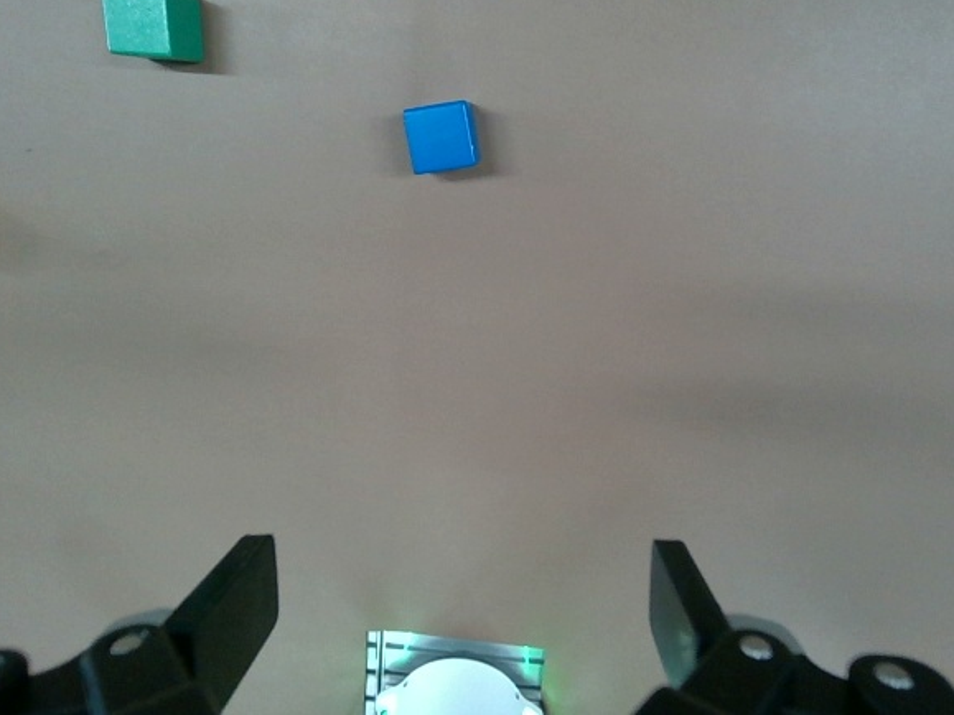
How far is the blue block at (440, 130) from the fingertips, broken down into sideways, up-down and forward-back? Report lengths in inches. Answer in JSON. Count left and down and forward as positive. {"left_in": 1.6, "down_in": -6.6, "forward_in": 13.4}
